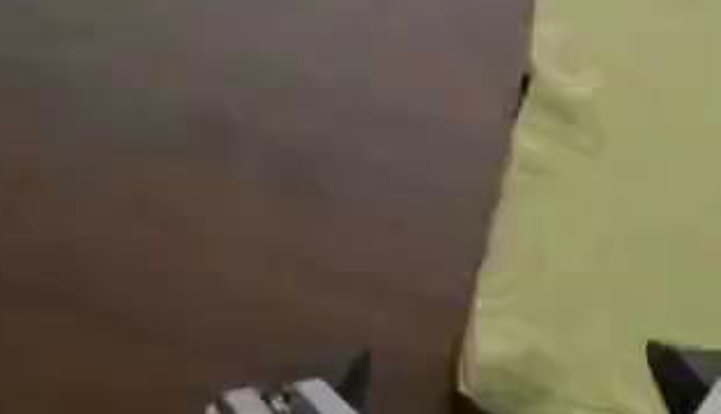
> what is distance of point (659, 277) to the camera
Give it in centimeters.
approx. 30.1 centimeters
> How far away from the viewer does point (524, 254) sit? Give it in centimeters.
approx. 29.3 centimeters
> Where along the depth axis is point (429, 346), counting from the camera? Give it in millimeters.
approx. 257 millimeters
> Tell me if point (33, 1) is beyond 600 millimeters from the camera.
no
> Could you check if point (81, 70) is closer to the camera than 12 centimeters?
no
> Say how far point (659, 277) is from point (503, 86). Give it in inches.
approx. 4.5 inches
